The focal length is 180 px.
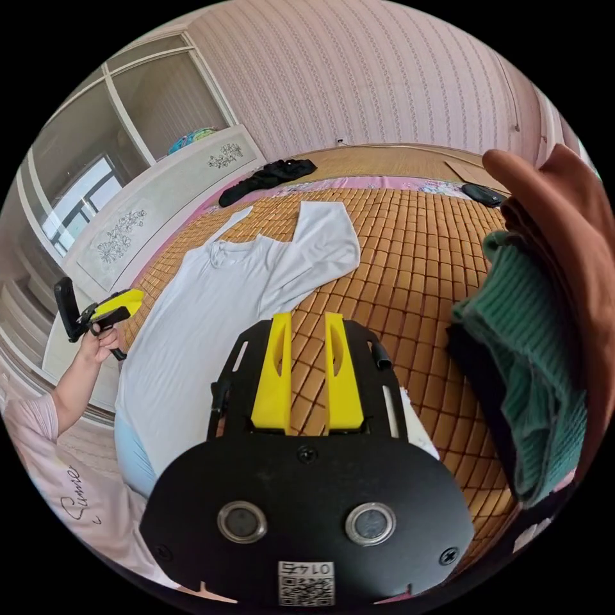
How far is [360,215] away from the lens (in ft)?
1.362

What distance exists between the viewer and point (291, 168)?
77.6cm

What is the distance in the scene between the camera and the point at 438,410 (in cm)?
16.3

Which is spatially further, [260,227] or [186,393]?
[260,227]

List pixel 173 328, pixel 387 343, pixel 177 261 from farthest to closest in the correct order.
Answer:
pixel 177 261, pixel 173 328, pixel 387 343

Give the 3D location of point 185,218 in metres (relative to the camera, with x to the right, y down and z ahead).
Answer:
(-0.931, -0.730, 1.074)

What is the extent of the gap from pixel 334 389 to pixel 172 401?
15.31 inches

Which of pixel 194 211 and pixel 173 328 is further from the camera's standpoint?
pixel 194 211

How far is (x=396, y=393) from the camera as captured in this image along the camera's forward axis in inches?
2.60

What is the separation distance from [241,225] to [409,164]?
2.574 ft

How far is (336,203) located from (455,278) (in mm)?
367

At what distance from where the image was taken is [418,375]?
0.639ft

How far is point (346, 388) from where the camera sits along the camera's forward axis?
0.069m

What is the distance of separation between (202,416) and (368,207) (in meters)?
0.612

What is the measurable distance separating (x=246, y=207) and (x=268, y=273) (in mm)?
555

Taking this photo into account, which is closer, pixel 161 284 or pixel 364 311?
pixel 364 311

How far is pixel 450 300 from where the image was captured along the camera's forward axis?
0.751 ft

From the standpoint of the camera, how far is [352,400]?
6.5 cm

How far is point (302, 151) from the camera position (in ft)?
4.076

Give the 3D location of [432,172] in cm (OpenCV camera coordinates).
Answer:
(50.6, -57.4, 48.2)

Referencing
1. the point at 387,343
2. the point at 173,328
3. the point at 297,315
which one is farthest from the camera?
the point at 173,328

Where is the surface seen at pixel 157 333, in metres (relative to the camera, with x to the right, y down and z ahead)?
(-0.435, 0.056, 0.413)

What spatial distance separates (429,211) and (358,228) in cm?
20.4
